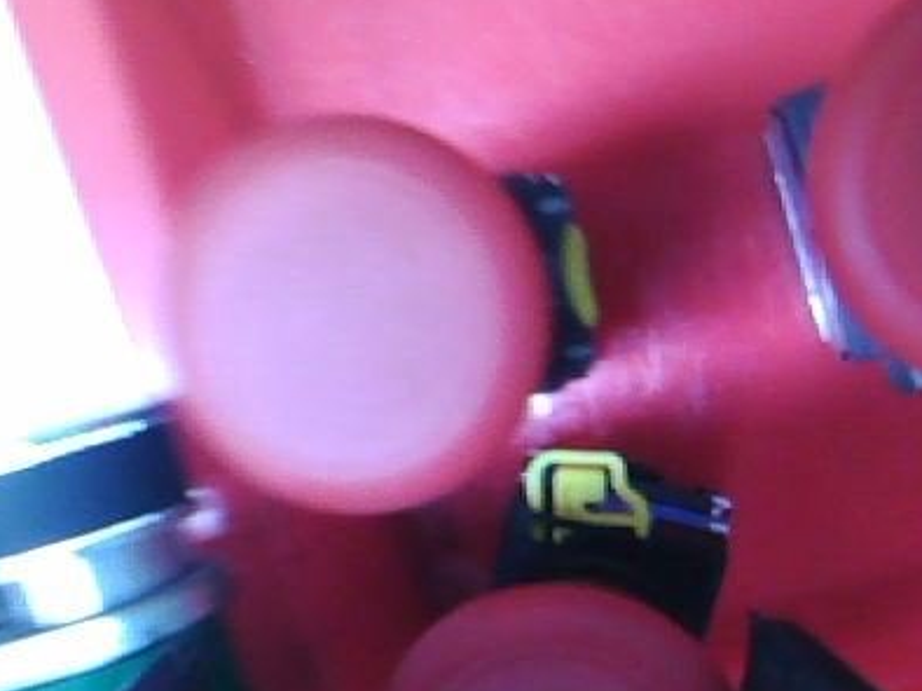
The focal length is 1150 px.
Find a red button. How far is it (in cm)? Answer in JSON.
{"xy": [366, 317], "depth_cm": 10.8}
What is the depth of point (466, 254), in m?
0.105
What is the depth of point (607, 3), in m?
0.174
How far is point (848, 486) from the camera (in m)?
0.178
